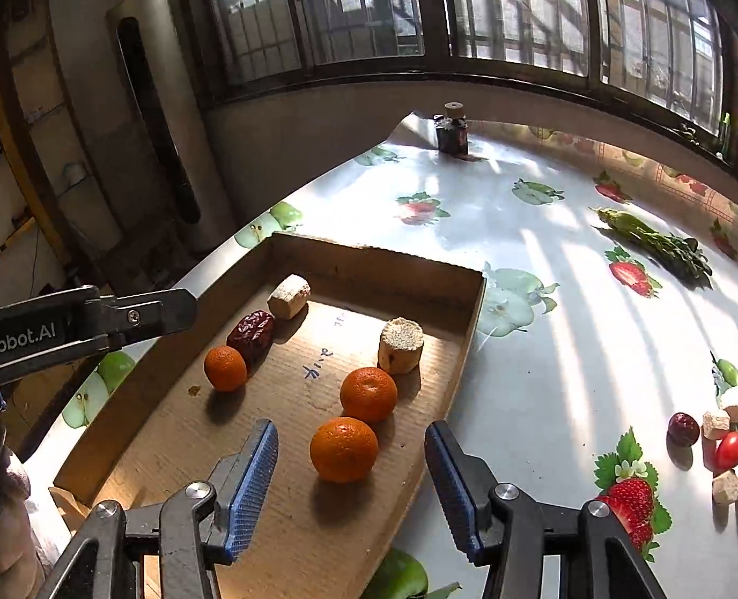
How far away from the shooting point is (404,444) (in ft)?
0.580

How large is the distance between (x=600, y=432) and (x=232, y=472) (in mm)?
213

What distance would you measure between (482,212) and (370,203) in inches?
5.56

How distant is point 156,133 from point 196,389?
5.669 ft

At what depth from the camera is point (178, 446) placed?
182 millimetres

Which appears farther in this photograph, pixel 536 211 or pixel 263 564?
pixel 536 211

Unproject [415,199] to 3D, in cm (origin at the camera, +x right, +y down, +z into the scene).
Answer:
(6.1, -13.0, 41.2)

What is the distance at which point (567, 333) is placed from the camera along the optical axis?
226 mm

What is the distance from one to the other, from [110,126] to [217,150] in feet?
2.278

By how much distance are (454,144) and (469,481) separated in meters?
0.577

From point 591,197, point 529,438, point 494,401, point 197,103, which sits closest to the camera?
point 529,438

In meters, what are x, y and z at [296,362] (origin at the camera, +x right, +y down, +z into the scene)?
(-0.052, 0.045, 0.228)

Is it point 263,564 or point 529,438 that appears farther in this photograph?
point 529,438

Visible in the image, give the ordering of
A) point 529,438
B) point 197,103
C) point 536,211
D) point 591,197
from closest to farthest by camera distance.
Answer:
point 529,438 → point 536,211 → point 591,197 → point 197,103

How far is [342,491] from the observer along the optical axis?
0.157m

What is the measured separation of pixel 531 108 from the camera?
91.4cm

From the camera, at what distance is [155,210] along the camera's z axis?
1559 millimetres

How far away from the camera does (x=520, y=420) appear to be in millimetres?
181

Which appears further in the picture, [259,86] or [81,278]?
[259,86]

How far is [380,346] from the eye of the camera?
0.211m

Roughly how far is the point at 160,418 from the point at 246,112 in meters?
1.738

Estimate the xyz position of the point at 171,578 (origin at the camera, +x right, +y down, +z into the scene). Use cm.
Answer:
(-3.8, 5.3, 3.7)

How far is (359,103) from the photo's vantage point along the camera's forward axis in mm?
1216
